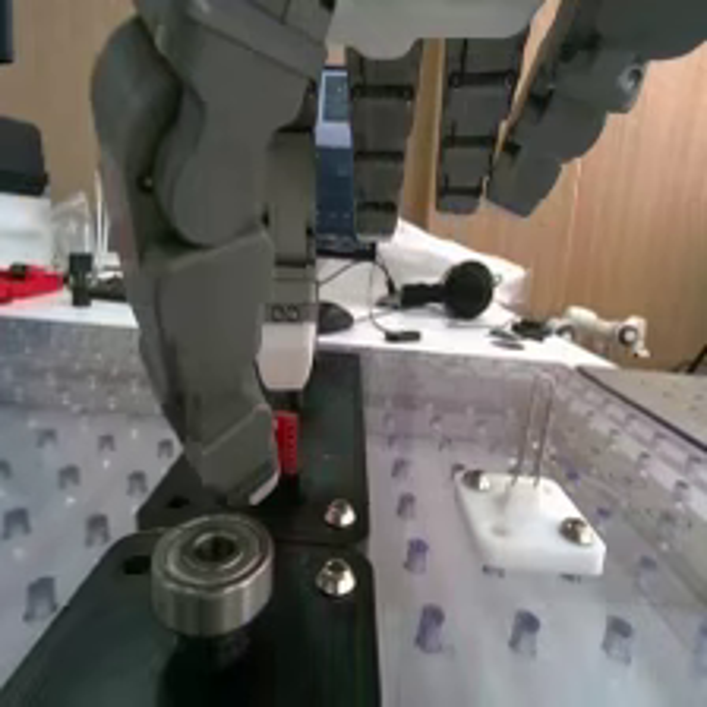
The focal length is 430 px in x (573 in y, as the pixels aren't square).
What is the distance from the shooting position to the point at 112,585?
99 millimetres

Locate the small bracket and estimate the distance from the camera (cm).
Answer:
(531, 531), 13.3 cm

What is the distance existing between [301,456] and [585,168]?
2.914 metres

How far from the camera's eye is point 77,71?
2.556m

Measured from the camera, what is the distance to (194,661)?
0.084 meters

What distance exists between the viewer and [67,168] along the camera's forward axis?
8.603 ft

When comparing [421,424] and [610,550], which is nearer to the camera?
[610,550]

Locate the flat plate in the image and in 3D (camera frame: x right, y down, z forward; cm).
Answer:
(301, 648), at (-1.2, 4.6, 8.9)

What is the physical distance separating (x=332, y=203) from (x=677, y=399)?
77.3 cm

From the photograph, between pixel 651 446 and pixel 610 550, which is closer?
pixel 610 550

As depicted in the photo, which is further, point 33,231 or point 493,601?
point 33,231

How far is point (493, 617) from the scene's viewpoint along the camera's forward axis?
0.370 feet

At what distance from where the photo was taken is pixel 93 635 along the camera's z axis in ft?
0.286

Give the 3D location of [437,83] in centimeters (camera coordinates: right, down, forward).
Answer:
(46.1, -118.1, 251.2)

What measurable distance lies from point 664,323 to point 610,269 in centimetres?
45.1

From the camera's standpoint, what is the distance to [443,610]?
11.3 centimetres

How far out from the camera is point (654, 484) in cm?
18.7

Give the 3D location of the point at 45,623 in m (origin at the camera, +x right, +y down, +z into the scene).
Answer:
(-0.074, 0.048, 0.102)

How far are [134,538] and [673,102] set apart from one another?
3317 millimetres
